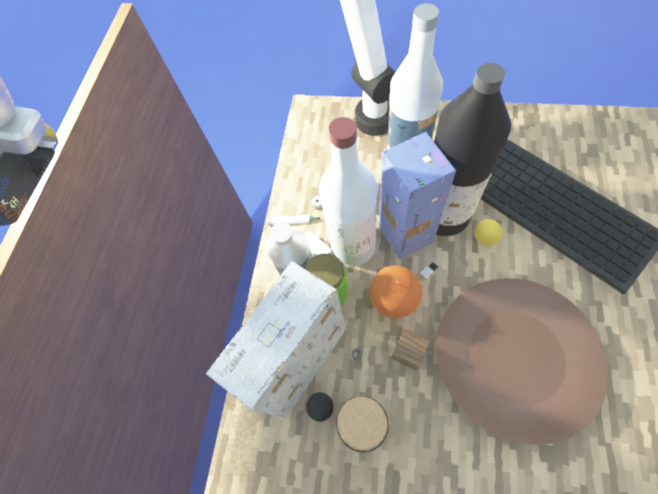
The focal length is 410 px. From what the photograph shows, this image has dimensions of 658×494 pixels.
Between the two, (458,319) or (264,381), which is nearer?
(264,381)

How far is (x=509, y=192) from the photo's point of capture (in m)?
0.712

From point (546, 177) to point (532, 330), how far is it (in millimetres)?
273

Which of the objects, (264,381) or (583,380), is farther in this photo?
(583,380)

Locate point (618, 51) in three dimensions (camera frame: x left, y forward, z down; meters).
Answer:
(-1.164, 1.665, -0.784)

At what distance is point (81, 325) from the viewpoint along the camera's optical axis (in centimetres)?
68.4

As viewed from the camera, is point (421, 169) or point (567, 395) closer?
point (421, 169)

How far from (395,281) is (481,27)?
1.653 m

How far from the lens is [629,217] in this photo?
673mm

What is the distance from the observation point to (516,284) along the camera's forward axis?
646 millimetres

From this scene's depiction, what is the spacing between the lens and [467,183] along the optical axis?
1.839 feet

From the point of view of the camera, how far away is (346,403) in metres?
0.521

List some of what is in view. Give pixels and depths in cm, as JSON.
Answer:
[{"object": "bottle", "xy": [349, 197], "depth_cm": 51.8}, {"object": "ball", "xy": [320, 407], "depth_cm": 57.6}, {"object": "box", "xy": [413, 193], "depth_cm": 51.4}, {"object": "plate", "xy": [522, 361], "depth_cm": 60.9}]

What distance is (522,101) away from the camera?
5.272ft

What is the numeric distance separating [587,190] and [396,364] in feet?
1.438

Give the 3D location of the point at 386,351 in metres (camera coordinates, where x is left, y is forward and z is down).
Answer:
(-0.088, 0.638, 0.161)

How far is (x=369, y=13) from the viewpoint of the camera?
0.579 m

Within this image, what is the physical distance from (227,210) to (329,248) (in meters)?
0.648
